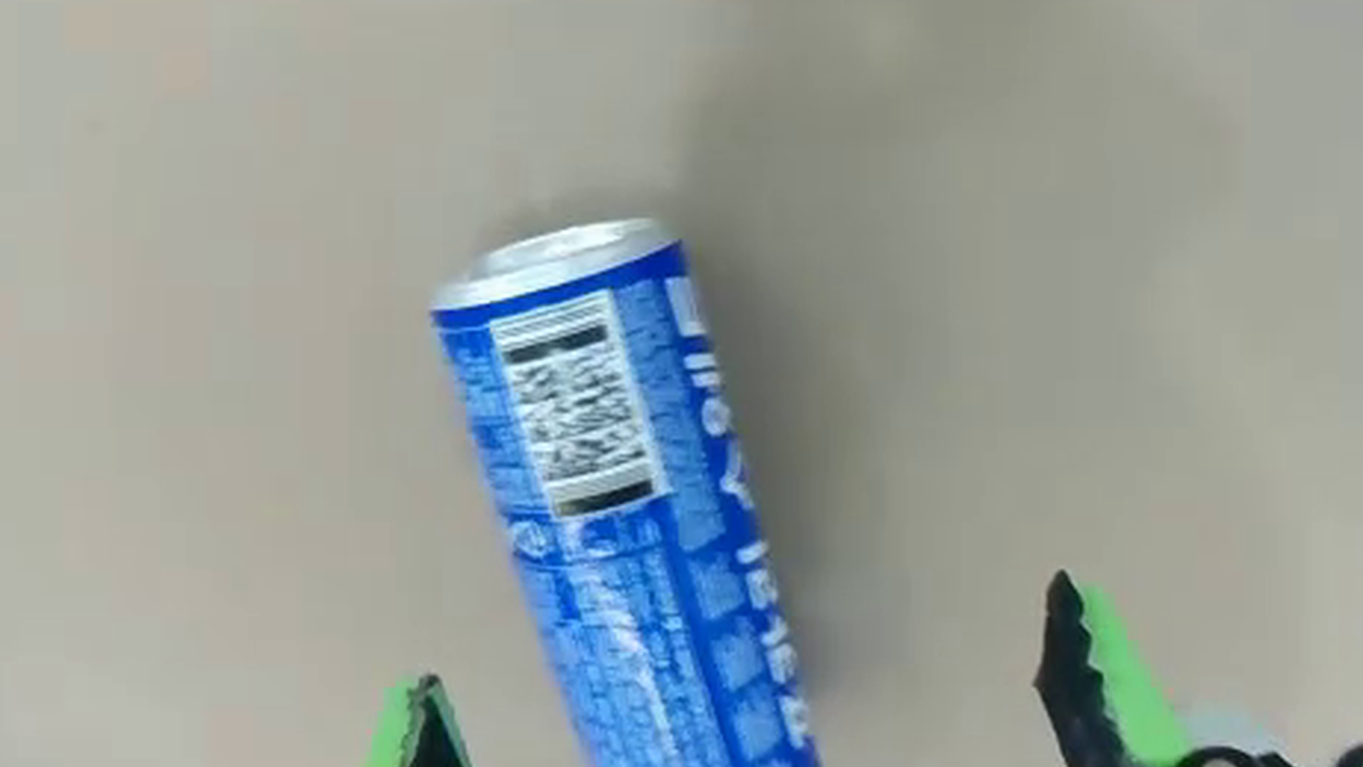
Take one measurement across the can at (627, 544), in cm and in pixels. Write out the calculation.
Physical size ≈ 5.1 cm
Endpoints: (519, 581), (754, 503)
Size in the image = √((754 - 519)² + (581 - 503)²) = 248 px
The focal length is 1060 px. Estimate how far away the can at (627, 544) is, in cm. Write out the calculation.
Depth = focal length × physical size / size in the image = 1060 × 5.1 / 248 = 21.8 cm
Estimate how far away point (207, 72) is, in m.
0.242
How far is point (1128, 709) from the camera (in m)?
0.111
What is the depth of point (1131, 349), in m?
0.235
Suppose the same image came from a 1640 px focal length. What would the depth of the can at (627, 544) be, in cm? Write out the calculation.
Depth = focal length × physical size / size in the image = 1640 × 5.1 / 248 = 33.7 cm
